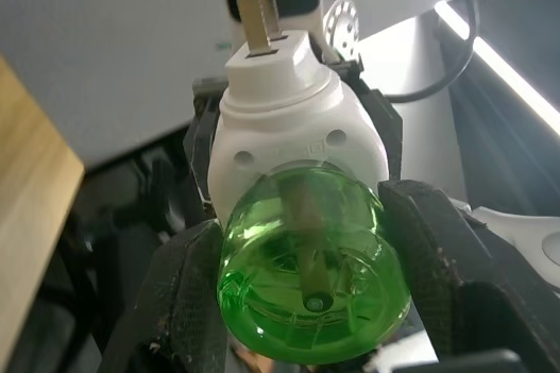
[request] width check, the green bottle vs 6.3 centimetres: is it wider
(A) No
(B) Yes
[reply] (A)
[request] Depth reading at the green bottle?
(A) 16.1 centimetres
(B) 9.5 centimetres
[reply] (B)
